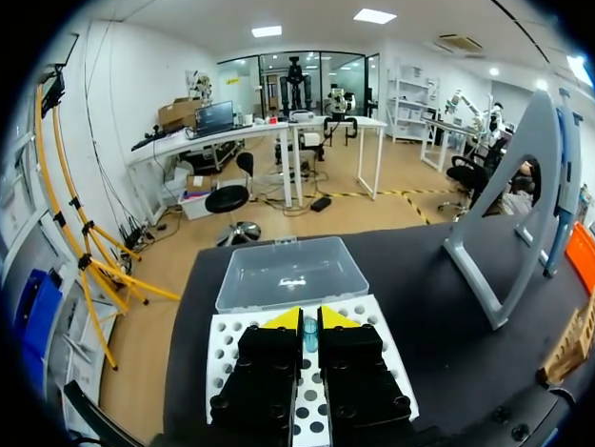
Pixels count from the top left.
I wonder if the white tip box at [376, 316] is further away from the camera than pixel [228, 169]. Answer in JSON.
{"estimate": false}
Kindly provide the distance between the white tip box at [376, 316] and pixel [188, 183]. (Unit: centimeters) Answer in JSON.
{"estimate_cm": 185.3}
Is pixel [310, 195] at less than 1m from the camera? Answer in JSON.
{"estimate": false}
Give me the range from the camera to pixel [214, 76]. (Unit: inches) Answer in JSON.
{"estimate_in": 147.2}
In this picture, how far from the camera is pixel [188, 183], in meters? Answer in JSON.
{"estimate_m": 1.605}
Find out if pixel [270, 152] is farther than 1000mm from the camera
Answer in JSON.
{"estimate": true}
